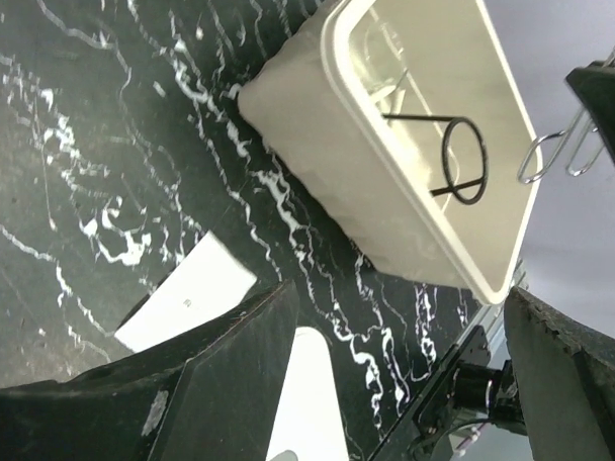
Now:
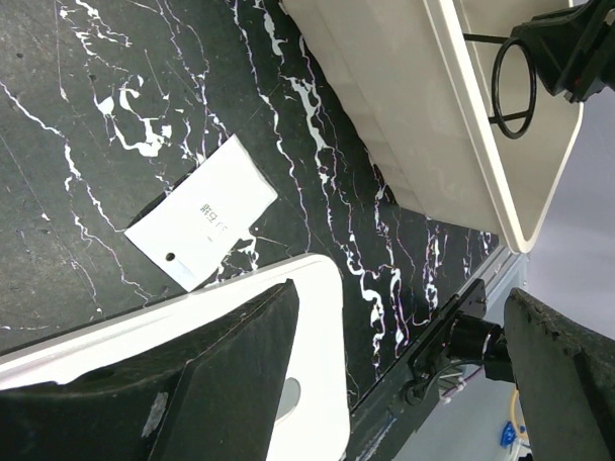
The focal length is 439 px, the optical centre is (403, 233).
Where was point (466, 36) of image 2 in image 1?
[422, 107]
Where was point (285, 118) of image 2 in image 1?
[257, 209]
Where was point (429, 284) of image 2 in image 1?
[424, 338]
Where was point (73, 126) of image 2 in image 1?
[62, 250]
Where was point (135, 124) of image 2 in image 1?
[117, 239]
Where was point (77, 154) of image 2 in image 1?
[67, 273]
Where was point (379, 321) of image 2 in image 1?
[376, 382]
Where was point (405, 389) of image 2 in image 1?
[413, 447]
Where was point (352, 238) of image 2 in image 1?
[336, 306]
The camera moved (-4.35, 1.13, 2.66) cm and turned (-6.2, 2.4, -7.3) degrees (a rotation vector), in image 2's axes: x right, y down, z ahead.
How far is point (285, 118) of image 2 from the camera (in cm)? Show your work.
Same point in image 1: (257, 209)
Lens distortion: small
Without the rotation = (257, 209) rotated by (6.2, -2.4, 7.3) degrees = (242, 140)
Disparity in x = 242 - 285 = -43 px
Pixels from centre = 242 - 403 = -161 px
Depth = (focal length · move right - pixels from centre · move ahead) / disparity = (439 · (-4.35) - (-161) · 2.66) / (-43) = (-1909.65 - (-428.26)) / (-43) = -1481.39 / (-43) = 34.5 cm
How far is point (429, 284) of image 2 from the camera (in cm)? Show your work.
Same point in image 1: (424, 338)
Lens distortion: small
Without the rotation = (424, 338) rotated by (6.2, -2.4, 7.3) degrees = (395, 290)
Disparity in x = 395 - 429 = -34 px
Pixels from centre = 395 - 403 = -8 px
Depth = (focal length · move right - pixels from centre · move ahead) / disparity = (439 · (-4.35) - (-8) · 2.66) / (-34) = (-1909.65 - (-21.28)) / (-34) = -1888.37 / (-34) = 55.5 cm
